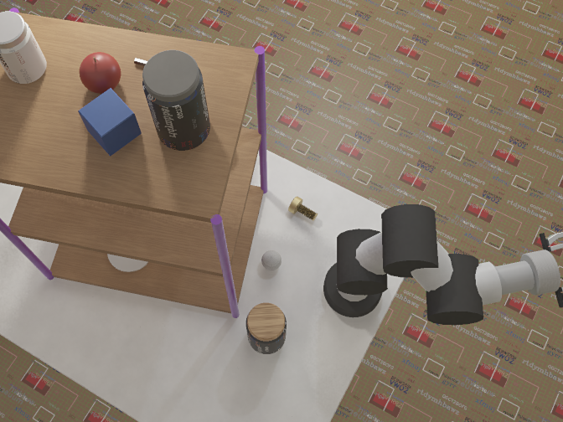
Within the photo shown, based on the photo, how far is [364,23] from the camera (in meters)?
2.79

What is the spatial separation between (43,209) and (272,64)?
164.4 centimetres

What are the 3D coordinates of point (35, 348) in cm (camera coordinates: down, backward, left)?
(28.5, -138.4, 50.8)

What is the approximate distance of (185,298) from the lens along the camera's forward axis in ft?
4.64

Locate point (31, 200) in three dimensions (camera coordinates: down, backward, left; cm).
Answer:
(-1.9, -122.7, 45.8)

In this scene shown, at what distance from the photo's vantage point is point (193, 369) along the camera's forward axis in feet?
4.50

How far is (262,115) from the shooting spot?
4.018ft

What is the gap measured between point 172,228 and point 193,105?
36.6 cm

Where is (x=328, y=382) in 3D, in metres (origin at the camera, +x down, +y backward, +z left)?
(0.341, -1.366, -0.094)

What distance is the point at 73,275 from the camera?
1.43m

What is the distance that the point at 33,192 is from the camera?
48.56 inches

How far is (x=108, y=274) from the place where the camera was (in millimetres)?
1433

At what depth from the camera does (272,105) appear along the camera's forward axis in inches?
103.66

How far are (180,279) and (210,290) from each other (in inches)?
2.71

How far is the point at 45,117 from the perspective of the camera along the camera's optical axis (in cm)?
101.0

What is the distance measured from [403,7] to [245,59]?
1.95m
